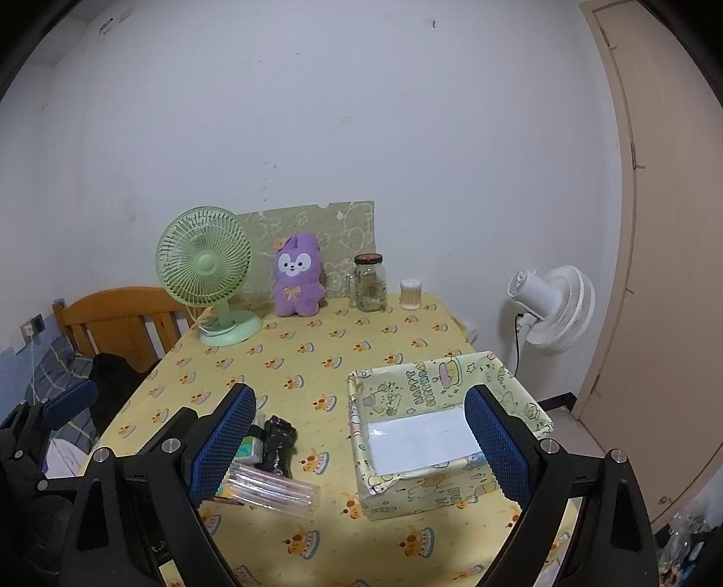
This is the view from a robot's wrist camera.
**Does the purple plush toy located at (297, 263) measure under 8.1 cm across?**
No.

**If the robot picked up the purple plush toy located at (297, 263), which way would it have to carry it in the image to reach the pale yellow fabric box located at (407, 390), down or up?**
Down.

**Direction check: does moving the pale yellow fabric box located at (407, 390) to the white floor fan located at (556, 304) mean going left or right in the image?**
Right.

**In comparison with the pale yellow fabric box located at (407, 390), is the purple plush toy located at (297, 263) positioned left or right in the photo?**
Left.

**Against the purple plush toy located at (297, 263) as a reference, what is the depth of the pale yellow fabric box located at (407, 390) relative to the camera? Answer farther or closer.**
Closer.

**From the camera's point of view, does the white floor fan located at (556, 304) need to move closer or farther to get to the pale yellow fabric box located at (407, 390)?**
Closer.

